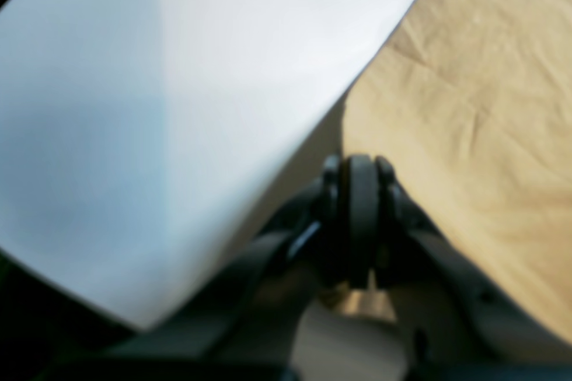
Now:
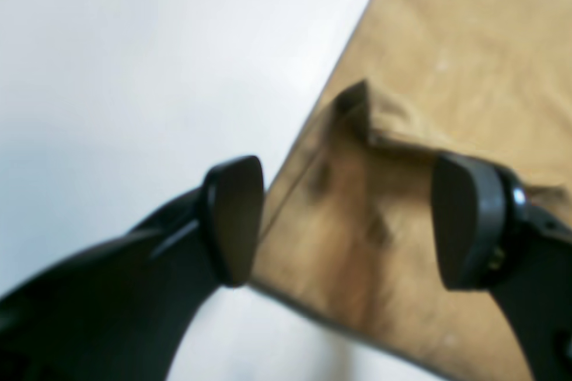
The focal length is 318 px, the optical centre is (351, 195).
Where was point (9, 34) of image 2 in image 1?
out of view
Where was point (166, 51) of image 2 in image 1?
out of view
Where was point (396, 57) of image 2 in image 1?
[448, 9]
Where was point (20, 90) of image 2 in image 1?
out of view
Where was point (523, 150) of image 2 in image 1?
[521, 85]
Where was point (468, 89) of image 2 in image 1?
[490, 40]
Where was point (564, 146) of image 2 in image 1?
[546, 89]
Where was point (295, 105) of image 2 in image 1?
[384, 22]
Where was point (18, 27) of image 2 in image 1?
out of view
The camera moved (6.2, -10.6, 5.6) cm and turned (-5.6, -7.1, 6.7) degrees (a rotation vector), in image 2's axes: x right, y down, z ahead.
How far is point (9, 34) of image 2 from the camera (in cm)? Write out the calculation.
Match in image 1: out of view, so can't triangulate
Estimated depth ~ 13.6 cm
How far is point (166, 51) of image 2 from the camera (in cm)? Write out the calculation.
Match in image 1: out of view, so can't triangulate
Estimated depth ~ 14.7 cm
